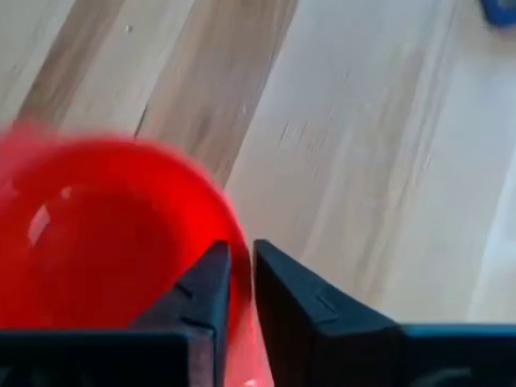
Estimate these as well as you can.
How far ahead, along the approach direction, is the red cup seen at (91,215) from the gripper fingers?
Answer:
0.7 in
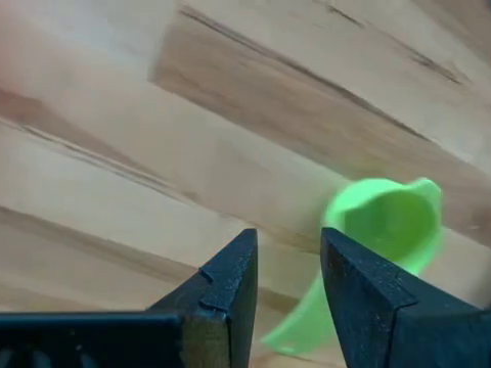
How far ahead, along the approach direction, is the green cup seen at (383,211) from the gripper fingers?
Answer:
3.1 in
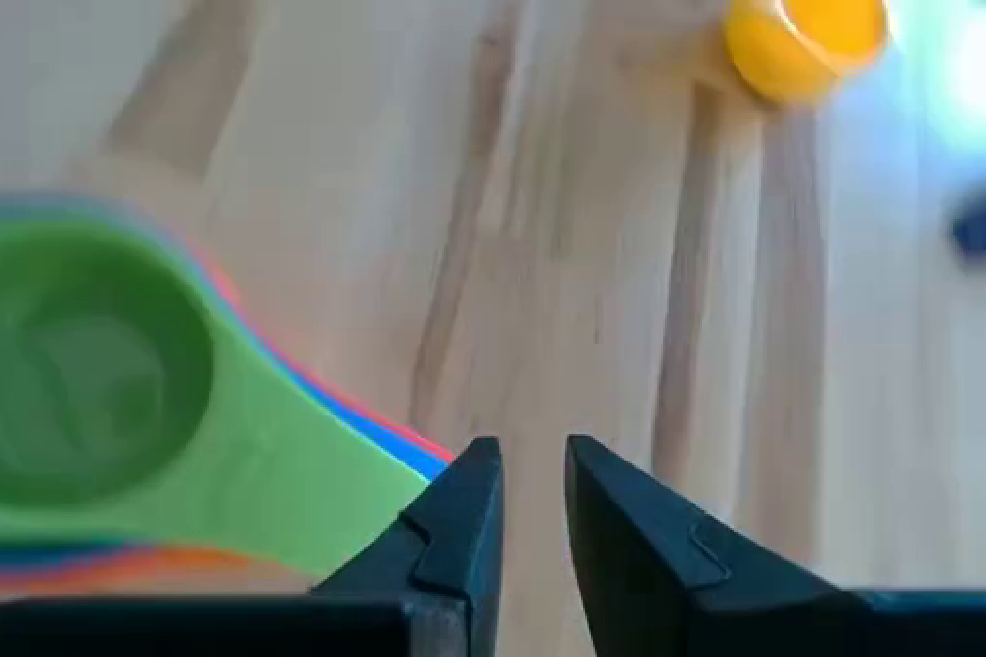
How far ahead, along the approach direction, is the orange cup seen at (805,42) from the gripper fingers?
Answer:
8.1 in
